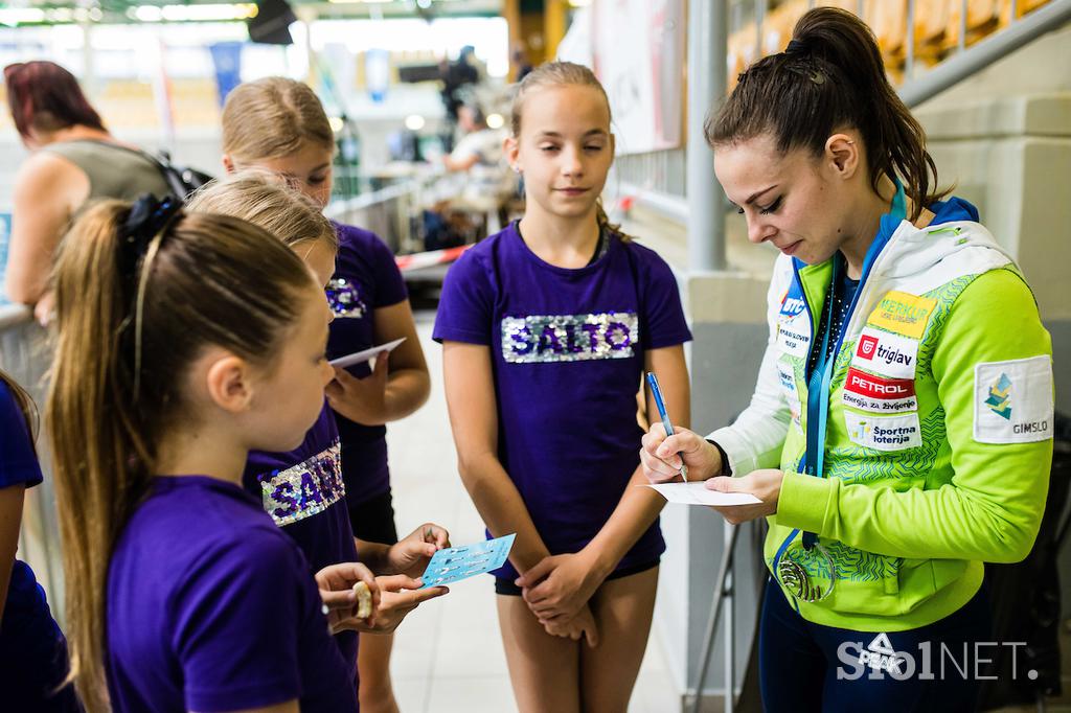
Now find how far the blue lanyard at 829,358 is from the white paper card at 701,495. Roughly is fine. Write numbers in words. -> twenty-two centimetres
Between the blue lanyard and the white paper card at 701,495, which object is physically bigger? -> the blue lanyard
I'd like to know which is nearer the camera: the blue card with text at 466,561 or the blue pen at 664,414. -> the blue card with text
